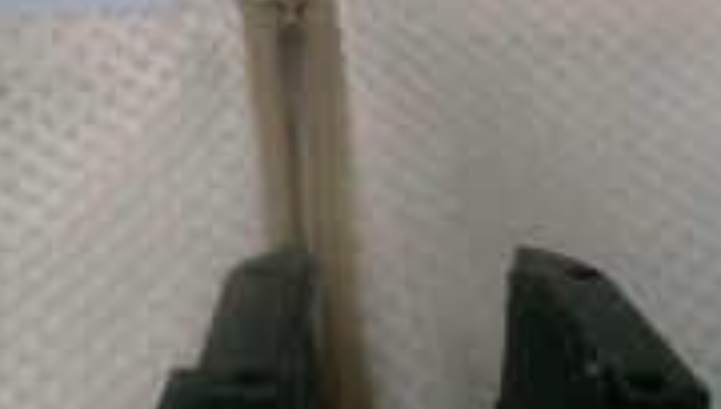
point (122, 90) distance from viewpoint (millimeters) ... 137
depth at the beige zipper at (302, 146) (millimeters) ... 138
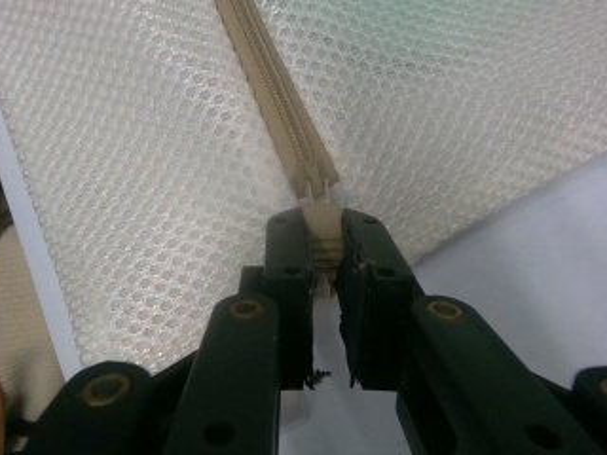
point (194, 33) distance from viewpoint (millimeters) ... 141
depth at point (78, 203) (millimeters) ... 133
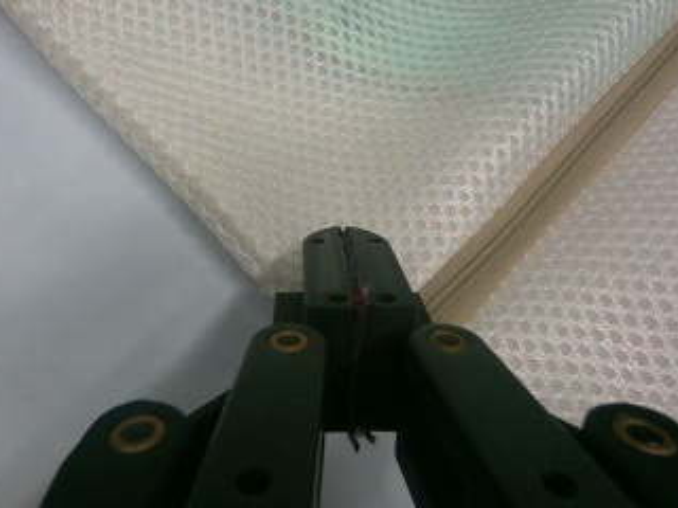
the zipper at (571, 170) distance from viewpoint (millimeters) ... 135
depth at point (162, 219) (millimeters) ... 112
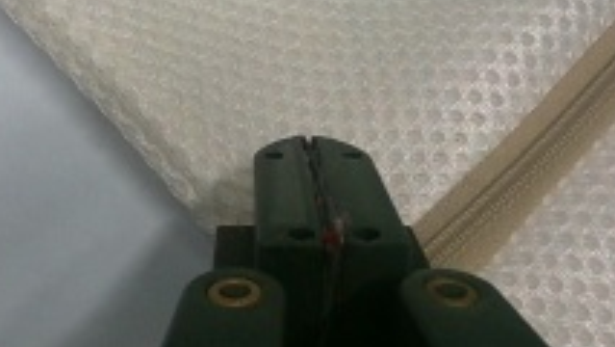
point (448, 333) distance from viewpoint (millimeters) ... 65
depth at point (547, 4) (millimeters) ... 138
